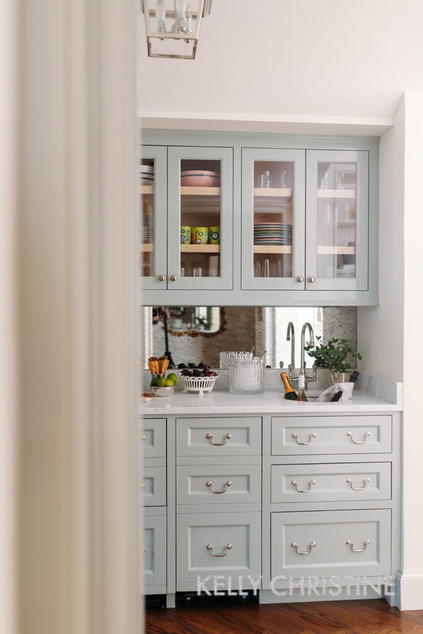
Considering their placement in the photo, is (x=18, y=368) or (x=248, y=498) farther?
(x=248, y=498)

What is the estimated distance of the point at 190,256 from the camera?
107 inches

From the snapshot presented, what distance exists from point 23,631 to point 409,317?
2468 millimetres

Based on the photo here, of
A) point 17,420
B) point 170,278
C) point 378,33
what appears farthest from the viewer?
point 170,278

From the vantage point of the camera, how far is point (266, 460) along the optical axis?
2451 millimetres

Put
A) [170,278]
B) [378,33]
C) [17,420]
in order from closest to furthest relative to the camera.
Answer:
[17,420] < [378,33] < [170,278]

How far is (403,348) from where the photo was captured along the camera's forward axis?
2.50 metres

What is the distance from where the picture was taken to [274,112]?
8.39 ft

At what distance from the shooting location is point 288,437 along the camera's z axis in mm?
2469

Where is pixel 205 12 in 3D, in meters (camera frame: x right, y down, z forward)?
(-0.02, -0.74, 1.27)

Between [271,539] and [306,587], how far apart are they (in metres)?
0.29

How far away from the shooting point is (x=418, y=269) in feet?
8.26

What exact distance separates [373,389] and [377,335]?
291 millimetres

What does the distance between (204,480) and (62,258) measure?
2289 mm

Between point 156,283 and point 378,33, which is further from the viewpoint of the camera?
point 156,283

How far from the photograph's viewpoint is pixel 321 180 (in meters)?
2.77

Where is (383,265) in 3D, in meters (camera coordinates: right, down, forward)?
(0.90, -0.27, 2.73)

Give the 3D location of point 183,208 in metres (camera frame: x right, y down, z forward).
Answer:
(-0.15, -0.57, 2.72)

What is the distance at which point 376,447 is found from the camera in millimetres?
2506

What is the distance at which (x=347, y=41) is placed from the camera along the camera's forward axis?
2260 millimetres

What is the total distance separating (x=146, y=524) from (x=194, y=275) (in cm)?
123

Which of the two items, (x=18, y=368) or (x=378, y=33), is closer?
(x=18, y=368)

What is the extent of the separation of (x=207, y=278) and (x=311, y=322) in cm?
77
